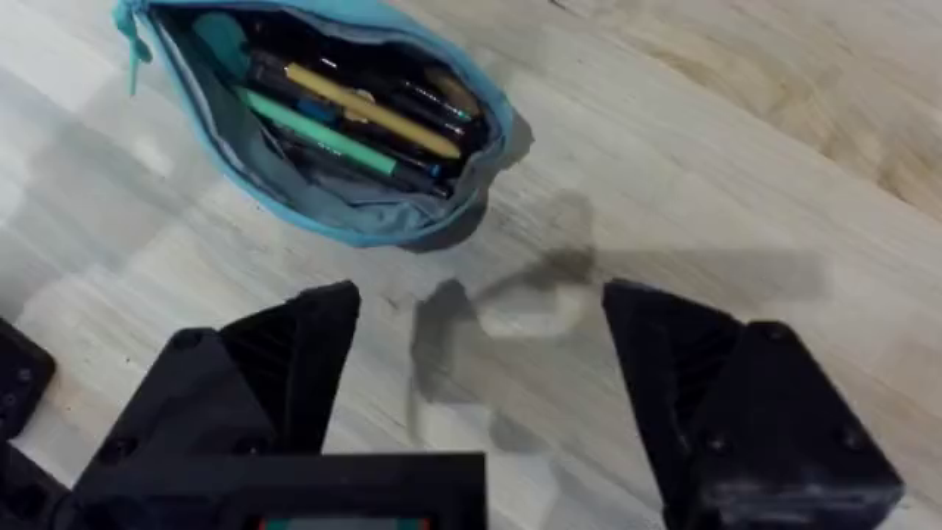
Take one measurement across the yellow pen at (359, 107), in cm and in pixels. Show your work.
Physical size: about 11.2 cm
Opposite edges: (288, 72), (456, 156)
Size in the image = sqrt((456 - 288)^2 + (156 - 72)^2) = 188 px
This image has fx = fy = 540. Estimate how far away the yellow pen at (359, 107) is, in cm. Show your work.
Distance = focal length * physical size / size in the image = 540 * 11.2 / 188 = 32.2 cm
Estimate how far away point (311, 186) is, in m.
0.288
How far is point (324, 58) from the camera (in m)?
0.319
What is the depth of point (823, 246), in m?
0.306
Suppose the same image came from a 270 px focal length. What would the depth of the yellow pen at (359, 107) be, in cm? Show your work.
Distance = focal length * physical size / size in the image = 270 * 11.2 / 188 = 16.1 cm
